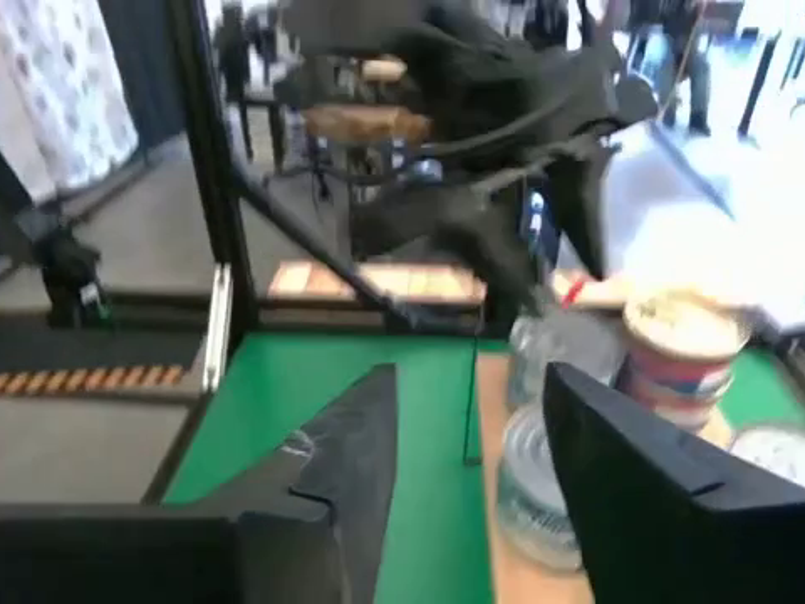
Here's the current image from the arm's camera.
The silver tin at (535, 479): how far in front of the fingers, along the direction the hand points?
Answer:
6.4 inches.
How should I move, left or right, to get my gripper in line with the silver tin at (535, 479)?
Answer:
Right.
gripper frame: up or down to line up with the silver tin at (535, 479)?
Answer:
Down.
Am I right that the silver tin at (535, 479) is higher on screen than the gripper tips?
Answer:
No.
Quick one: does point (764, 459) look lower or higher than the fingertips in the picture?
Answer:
Lower.
